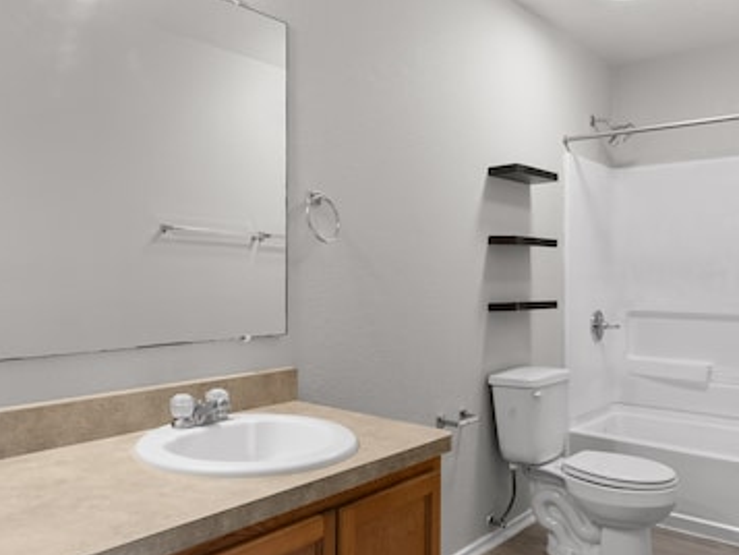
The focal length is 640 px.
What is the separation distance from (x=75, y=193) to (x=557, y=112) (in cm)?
271

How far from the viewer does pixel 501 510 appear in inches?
118

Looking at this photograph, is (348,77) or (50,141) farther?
(348,77)

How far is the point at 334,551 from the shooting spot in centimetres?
126

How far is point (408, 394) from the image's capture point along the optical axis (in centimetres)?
244

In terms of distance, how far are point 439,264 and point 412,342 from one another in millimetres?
359

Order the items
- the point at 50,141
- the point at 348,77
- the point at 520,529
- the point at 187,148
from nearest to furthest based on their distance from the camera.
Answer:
the point at 50,141 < the point at 187,148 < the point at 348,77 < the point at 520,529

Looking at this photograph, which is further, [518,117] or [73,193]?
[518,117]

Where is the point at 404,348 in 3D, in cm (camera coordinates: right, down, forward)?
(13, 27, 243)

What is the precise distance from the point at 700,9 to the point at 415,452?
114 inches

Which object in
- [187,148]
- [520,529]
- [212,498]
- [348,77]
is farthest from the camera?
[520,529]

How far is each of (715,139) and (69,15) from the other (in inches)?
141

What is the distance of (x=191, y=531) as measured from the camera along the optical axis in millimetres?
984

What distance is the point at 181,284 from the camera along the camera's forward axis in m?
1.70

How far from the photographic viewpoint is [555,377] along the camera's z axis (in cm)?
292

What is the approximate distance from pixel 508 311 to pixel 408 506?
168cm

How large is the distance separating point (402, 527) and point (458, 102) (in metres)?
1.87

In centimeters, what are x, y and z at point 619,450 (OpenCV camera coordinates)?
(125, 87, 329)

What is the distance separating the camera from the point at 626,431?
12.6ft

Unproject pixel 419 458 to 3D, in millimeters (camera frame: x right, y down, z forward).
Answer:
(112, 420, 1476)

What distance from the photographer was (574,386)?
355 cm

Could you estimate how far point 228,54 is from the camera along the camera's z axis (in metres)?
1.83

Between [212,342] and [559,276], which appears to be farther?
[559,276]
